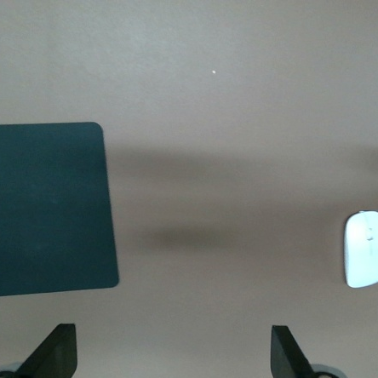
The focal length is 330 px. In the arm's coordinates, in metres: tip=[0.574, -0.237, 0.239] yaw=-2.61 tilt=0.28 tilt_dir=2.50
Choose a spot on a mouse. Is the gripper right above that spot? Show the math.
Mouse: at (367, 247)
Going straight down, the gripper lands at: (163, 191)
Gap right in the picture: about 0.260 m
Gap up in the picture: about -0.085 m
Picture right, in the arm's axes = (cos(yaw), sin(yaw)) = (cos(-2.61), sin(-2.61)) = (-0.862, -0.507)
Picture up, in the arm's axes = (-sin(yaw), cos(yaw)) = (0.507, -0.862)
Move = gap right * picture right + gap up * picture up = 0.260 * (-0.862, -0.507) + (-0.085) * (0.507, -0.862) = (-0.267, -0.059) m
Target = tip + move = (0.574, -0.237) + (-0.267, -0.059) = (0.307, -0.296) m
Distance to move = sqrt((-0.267)^2 + (-0.059)^2) = 0.273 m
Lined up (within 0.02 m)? 0.273 >= 0.02, so no
